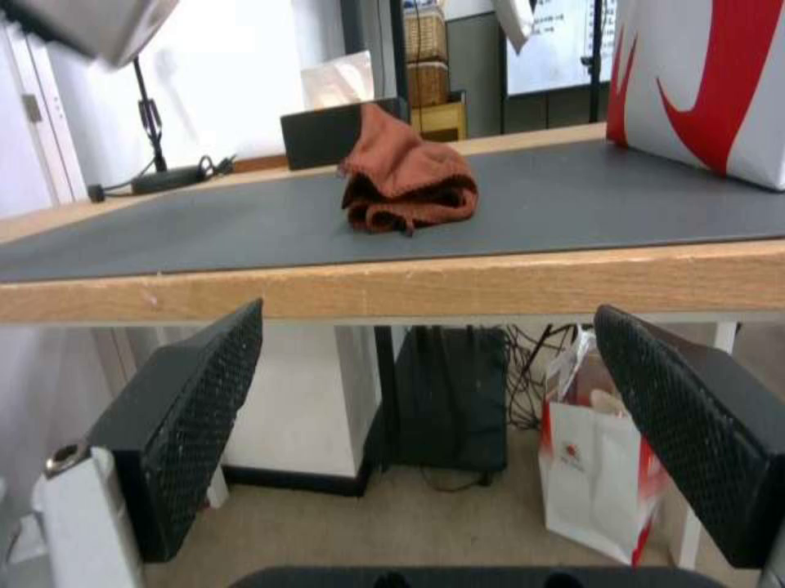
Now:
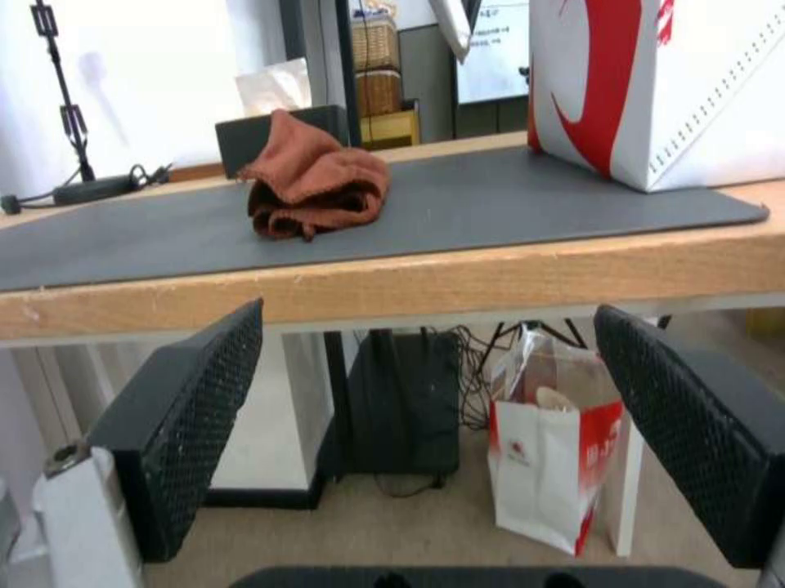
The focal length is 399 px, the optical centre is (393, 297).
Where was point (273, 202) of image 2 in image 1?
[371, 195]
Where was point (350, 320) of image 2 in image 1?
[460, 317]
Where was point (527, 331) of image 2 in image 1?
[581, 331]
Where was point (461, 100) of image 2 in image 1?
[511, 92]
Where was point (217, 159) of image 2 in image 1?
[280, 151]
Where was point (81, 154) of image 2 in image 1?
[156, 146]
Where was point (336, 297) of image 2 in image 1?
[448, 293]
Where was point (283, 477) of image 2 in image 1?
[331, 463]
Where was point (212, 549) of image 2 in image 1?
[263, 527]
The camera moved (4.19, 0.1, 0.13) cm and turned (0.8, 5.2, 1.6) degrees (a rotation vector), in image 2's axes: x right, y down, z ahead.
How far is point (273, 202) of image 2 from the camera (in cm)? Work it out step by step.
Match in image 1: (371, 195)
Lens distortion: small, but non-square pixels can throw off triangulation
Depth ≈ 29.3 cm
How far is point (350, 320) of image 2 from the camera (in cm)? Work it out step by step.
Match in image 1: (460, 317)
Lens distortion: small
With the camera's turn undone = (460, 317) rotated by (-0.8, -5.2, -1.6) degrees = (424, 321)
Shift in x = 424 - 350 = 74 px
Pixels from centre = 424 - 393 = 31 px
Depth = (focal length × move right - pixels from centre × move ahead) / shift = (399 × 4.19 - 31 × 0.13) / 74 = (1671.81 - 4.03) / 74 = 1667.78 / 74 = 22.5 cm
